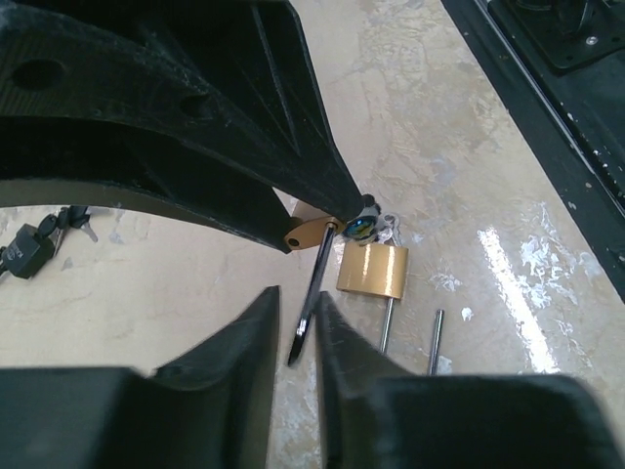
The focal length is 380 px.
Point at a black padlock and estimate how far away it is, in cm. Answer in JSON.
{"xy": [26, 254], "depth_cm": 44.8}
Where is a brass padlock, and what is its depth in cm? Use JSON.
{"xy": [374, 269], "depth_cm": 32.4}
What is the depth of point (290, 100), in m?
0.132
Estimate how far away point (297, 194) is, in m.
0.128
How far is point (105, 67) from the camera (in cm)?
6.9
